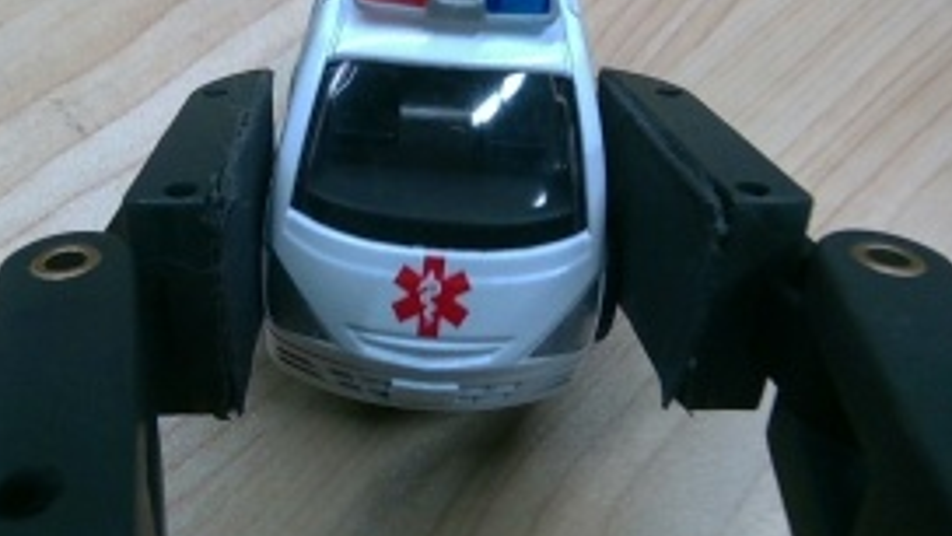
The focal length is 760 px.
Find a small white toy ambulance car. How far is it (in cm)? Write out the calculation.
Pixel: (446, 152)
Edge pixels: (281, 150), (600, 150)
Apparent size = 600 − 281 = 319 px
Actual size ≈ 3.7 cm
Distance from the camera = focal length × actual size / apparent size = 760 × 3.7 / 319 = 8.8 cm
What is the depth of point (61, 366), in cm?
6.0
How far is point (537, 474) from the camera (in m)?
0.100
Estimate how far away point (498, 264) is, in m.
0.081
